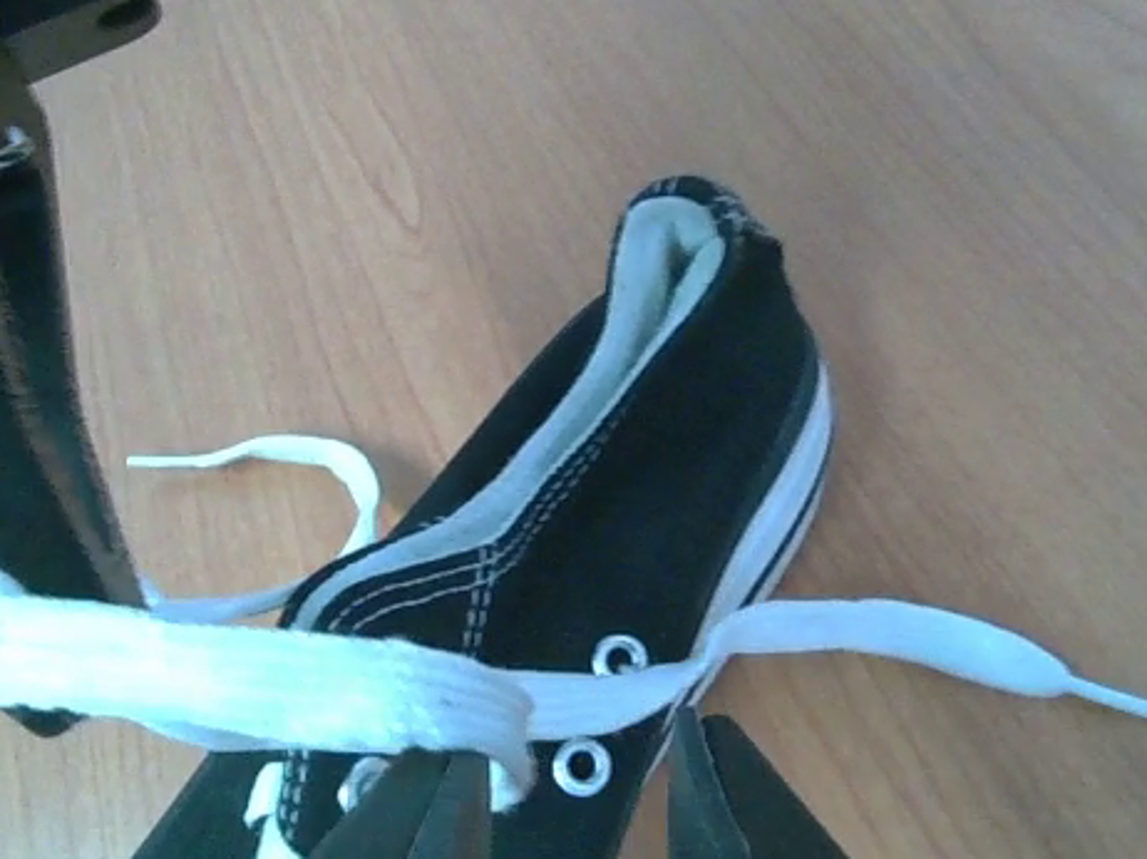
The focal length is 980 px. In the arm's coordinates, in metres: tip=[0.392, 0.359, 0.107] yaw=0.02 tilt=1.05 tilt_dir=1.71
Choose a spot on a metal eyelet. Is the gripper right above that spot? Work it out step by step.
Metal eyelet: at (574, 778)
Spot straight below the gripper: (578, 767)
Error right in the picture ~ -0.014 m
Error up in the picture ~ 0.013 m
Picture right, in the arm's axes = (cos(yaw), sin(yaw)) = (cos(0.02), sin(0.02)) = (1.000, 0.020)
Picture up, in the arm's axes = (-sin(yaw), cos(yaw)) = (-0.020, 1.000)
Move = error right * picture right + error up * picture up = -0.014 * (1.000, 0.020) + 0.013 * (-0.020, 1.000) = (-0.014, 0.013) m
New position = tip + move = (0.392, 0.359) + (-0.014, 0.013) = (0.378, 0.372) m
Length of the move = sqrt((-0.014)**2 + 0.013**2) = 0.019 m
Lined up (within 0.02 m)? 0.019 < 0.02, so yes
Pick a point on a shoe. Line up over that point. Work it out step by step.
Shoe: at (557, 597)
Spot straight below the gripper: (578, 767)
Error right in the picture ~ -0.015 m
Error up in the picture ~ 0.042 m
Picture right, in the arm's axes = (cos(yaw), sin(yaw)) = (cos(0.02), sin(0.02)) = (1.000, 0.020)
Picture up, in the arm's axes = (-sin(yaw), cos(yaw)) = (-0.020, 1.000)
Move = error right * picture right + error up * picture up = -0.015 * (1.000, 0.020) + 0.042 * (-0.020, 1.000) = (-0.016, 0.042) m
New position = tip + move = (0.392, 0.359) + (-0.016, 0.042) = (0.376, 0.401) m
Length of the move = sqrt((-0.016)**2 + 0.042**2) = 0.045 m
Lined up before moving (within 0.02 m)? 0.045 >= 0.02, so no
